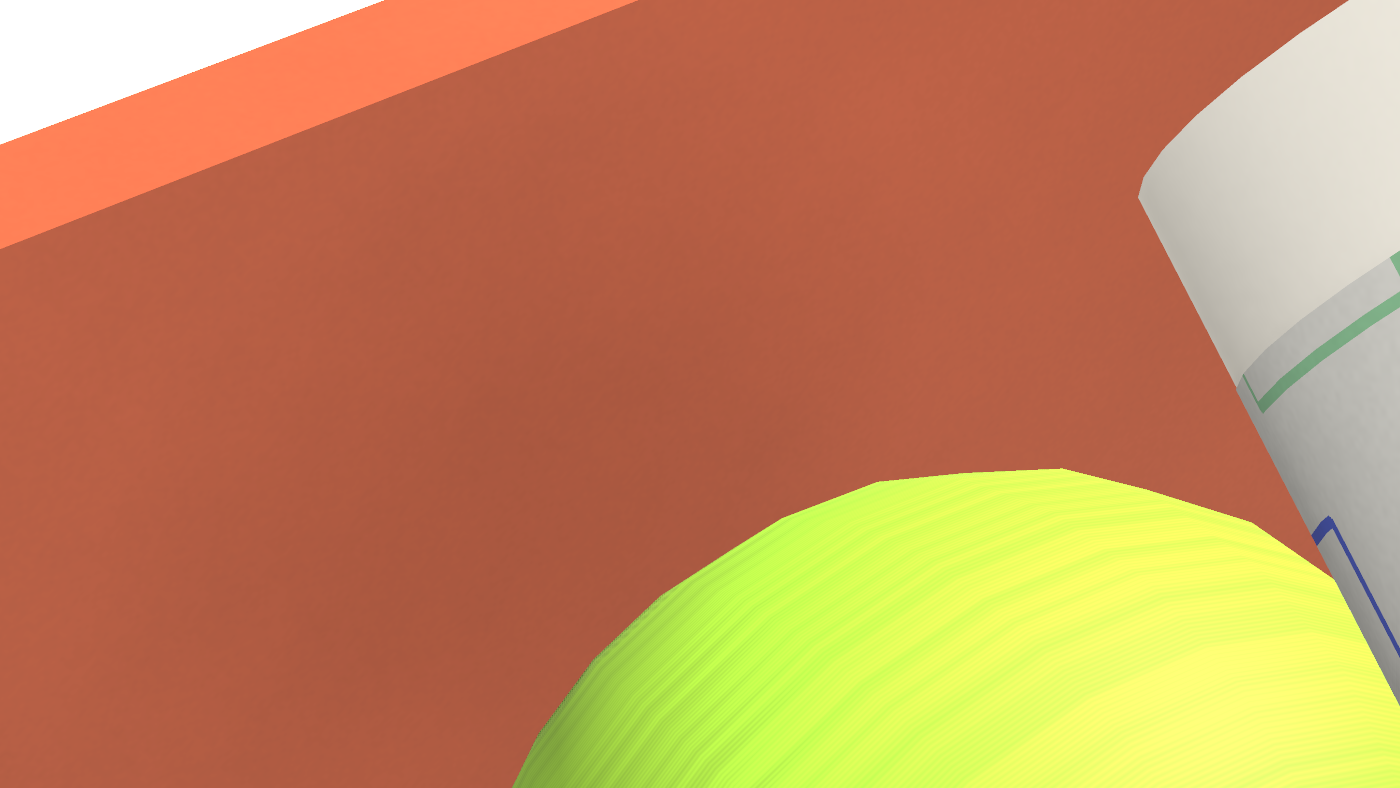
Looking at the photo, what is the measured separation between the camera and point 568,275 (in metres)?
0.31

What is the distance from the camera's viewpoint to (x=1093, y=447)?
0.37 metres

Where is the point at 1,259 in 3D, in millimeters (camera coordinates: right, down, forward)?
(-50, -10, 269)

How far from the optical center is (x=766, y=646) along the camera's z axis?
0.26 meters

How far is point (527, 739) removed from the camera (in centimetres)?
34.0

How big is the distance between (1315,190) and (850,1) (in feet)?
0.27

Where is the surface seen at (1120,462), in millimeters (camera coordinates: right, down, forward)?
(42, 7, 374)

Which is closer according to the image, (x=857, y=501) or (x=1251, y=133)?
(x=1251, y=133)

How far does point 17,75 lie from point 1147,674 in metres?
0.44

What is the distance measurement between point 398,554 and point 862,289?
0.05 meters

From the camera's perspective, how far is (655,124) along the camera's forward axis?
30.4 centimetres

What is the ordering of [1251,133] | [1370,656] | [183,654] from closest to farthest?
[1251,133] → [1370,656] → [183,654]

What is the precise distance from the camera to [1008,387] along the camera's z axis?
1.165 feet

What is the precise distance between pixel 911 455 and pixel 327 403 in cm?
7.3

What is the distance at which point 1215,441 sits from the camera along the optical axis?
383 mm

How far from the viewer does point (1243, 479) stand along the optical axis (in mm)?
390

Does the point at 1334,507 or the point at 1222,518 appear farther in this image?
the point at 1222,518

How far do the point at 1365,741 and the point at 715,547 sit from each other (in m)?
0.10

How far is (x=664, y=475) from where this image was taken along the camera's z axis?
13.00 inches

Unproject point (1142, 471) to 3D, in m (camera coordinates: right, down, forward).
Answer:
(0.045, 0.008, 0.378)

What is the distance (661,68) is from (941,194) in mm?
41

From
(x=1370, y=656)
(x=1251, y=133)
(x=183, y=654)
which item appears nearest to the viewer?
(x=1251, y=133)
